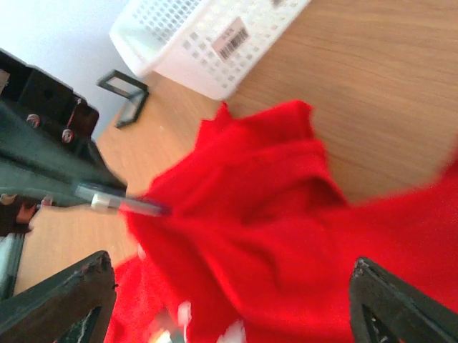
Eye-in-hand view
The forward offset of the clothing at [258, 246] from the gripper's fingertips along the gripper's pointing direction is 0.048 metres.
The left-right offset of the clothing at [258, 246] with respect to the end effector is 0.014 metres right.
